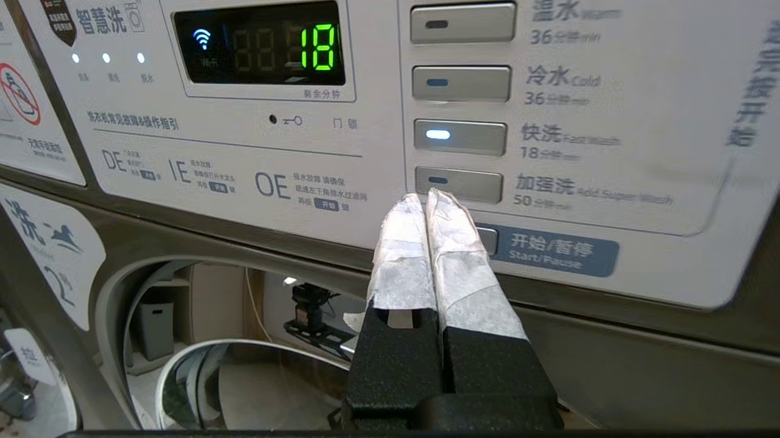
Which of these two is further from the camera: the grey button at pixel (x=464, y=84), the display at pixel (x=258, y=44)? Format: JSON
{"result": "display"}
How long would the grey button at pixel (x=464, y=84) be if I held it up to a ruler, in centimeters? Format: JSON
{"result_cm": 3.0}
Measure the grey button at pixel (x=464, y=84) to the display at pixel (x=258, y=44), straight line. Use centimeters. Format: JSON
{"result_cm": 7.9}
